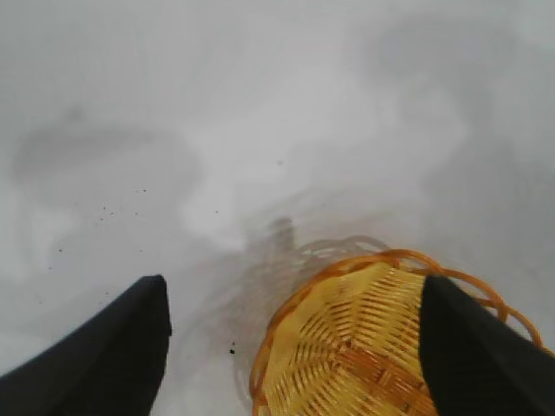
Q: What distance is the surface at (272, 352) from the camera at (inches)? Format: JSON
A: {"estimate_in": 9.0}
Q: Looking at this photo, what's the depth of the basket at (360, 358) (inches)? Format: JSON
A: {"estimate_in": 9.5}
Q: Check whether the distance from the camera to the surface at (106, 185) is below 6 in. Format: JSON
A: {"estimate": false}
